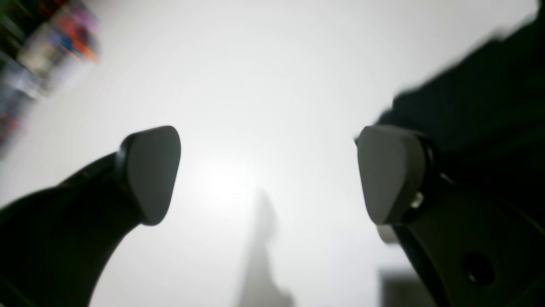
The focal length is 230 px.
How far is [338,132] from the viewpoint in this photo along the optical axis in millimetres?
200

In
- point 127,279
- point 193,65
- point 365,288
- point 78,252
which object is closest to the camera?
point 78,252

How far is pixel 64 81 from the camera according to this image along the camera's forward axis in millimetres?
547

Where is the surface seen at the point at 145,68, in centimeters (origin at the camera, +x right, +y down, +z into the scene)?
(-23.3, -15.6, 40.9)

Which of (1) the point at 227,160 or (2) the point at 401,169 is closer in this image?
(2) the point at 401,169

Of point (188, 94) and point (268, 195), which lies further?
point (188, 94)

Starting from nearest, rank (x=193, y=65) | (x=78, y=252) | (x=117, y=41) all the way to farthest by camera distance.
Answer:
(x=78, y=252) < (x=193, y=65) < (x=117, y=41)

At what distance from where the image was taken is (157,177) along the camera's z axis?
78 millimetres

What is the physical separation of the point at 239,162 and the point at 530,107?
22.4cm

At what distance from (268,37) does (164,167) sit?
0.266 meters

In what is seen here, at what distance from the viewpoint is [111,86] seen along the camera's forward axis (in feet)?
1.434

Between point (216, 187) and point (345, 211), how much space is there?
129 millimetres

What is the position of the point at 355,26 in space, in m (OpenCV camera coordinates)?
(0.082, -0.135, 0.240)

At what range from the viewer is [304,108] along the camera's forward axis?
0.227 meters

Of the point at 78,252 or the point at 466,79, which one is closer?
the point at 78,252

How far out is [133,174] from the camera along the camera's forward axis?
6.5 centimetres

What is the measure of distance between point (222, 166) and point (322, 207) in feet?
0.376

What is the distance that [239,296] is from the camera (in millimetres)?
184

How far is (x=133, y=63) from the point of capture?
0.437 m

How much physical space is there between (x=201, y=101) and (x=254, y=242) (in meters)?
0.197

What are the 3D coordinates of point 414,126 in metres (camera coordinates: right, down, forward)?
(0.104, -0.022, 0.175)

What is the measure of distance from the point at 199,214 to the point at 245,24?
268 mm

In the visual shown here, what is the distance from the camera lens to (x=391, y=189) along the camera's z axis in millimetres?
69
